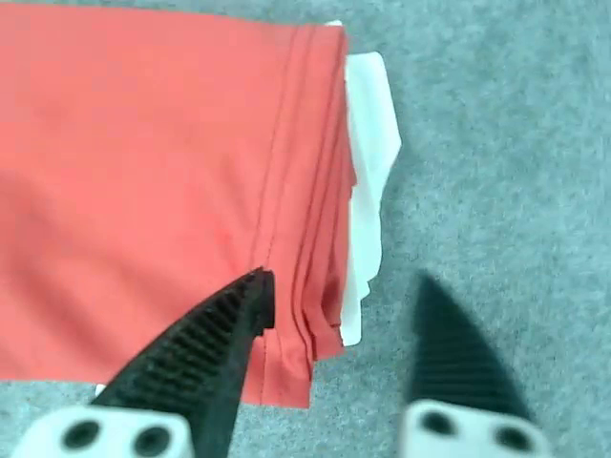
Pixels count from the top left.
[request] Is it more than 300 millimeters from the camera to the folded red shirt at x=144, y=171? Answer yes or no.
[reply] No.
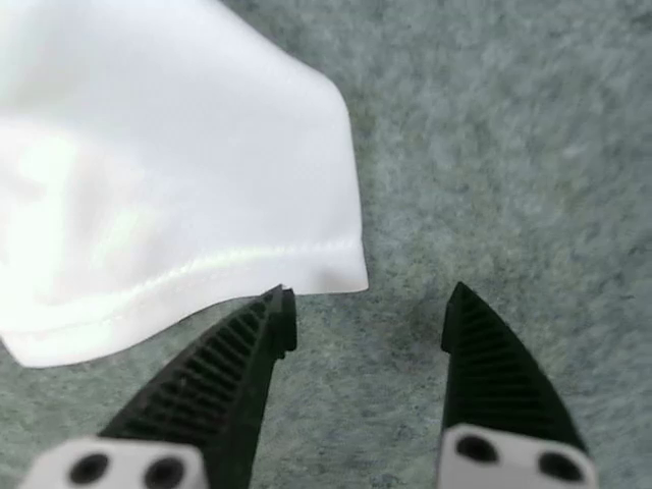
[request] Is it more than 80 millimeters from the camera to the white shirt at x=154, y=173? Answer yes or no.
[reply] Yes.
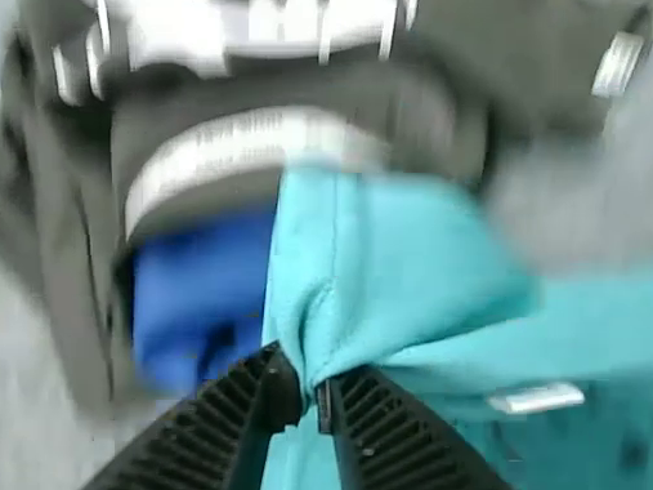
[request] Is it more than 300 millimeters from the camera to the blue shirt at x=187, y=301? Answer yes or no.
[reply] No.
